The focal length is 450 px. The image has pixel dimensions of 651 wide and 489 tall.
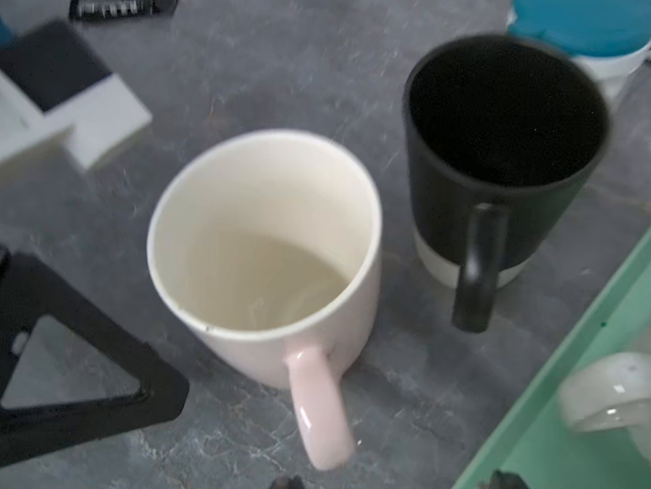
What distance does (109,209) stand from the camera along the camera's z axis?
0.31 meters

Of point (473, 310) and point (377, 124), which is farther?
point (377, 124)

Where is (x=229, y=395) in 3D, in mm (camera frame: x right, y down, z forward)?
(-46, 71, 242)

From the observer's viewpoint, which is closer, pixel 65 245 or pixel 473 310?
pixel 473 310

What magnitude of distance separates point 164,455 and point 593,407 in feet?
0.64

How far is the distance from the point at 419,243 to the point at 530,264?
0.227 ft

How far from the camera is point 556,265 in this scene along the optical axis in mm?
251

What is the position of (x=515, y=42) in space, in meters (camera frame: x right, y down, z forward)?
(0.090, -0.089, 0.200)

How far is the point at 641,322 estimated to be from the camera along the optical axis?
0.22m

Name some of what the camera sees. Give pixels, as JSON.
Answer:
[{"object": "tray", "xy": [554, 397]}]

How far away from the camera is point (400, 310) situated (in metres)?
0.25

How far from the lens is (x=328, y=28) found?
38.4cm

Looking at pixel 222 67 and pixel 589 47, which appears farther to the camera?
pixel 222 67

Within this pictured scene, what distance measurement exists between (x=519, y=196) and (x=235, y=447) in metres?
0.17

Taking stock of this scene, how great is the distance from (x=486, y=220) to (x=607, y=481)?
132 mm

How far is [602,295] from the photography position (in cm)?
21.8

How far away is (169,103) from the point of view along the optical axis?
357 mm

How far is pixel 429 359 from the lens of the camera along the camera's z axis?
0.769ft
